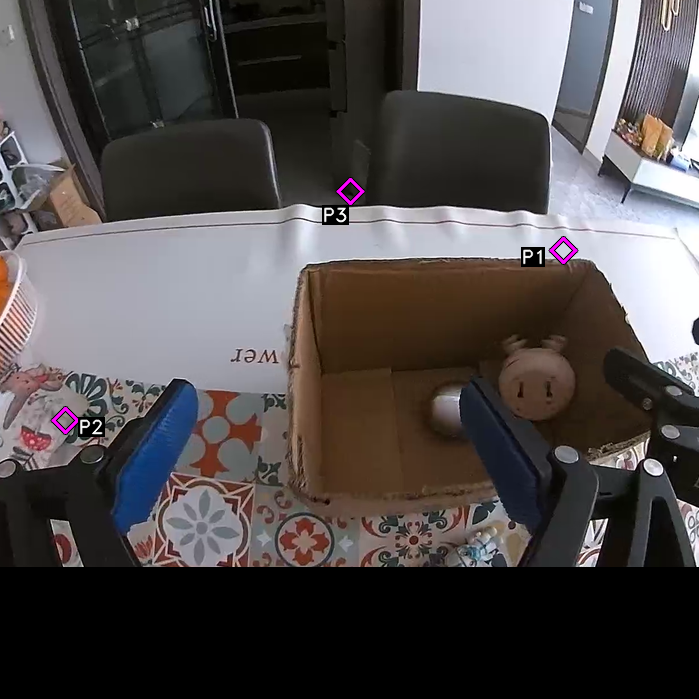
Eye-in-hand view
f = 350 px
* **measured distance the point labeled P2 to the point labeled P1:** 27.3 inches
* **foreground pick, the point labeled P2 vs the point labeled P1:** the point labeled P2
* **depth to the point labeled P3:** 68.7 inches
